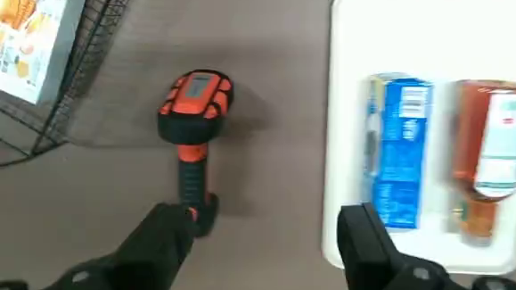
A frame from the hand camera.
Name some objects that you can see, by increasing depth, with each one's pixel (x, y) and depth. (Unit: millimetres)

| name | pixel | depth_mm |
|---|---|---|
| orange black cordless drill | [194, 110] | 361 |
| blue cardboard box | [398, 105] | 377 |

